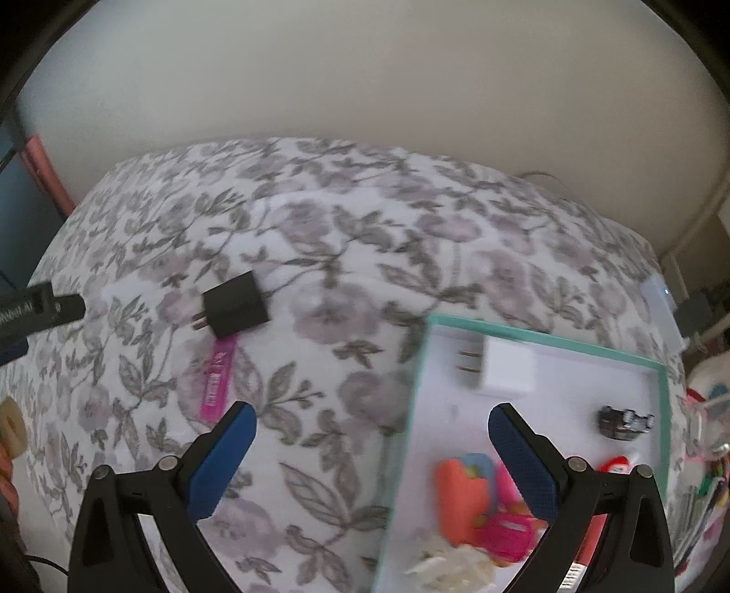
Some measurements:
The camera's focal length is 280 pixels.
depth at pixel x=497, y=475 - 147 mm.
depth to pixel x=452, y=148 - 347 mm.
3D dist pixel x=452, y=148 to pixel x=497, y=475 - 410 mm.
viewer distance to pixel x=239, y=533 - 147 mm.
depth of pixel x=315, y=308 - 229 mm.
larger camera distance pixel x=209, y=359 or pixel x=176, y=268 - Pixel x=176, y=268.
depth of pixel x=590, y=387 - 193 mm.
